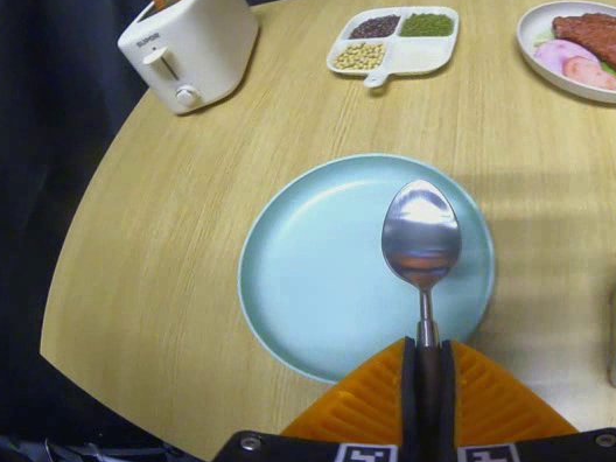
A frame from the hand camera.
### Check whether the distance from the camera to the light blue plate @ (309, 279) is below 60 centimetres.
Yes

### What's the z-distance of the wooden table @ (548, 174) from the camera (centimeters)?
26.9

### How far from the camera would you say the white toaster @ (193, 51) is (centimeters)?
41.2

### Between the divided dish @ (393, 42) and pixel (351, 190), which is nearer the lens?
pixel (351, 190)

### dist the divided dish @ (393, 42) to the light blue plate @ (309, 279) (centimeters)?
33.1

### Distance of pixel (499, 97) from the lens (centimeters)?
32.4

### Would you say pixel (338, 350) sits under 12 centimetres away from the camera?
No

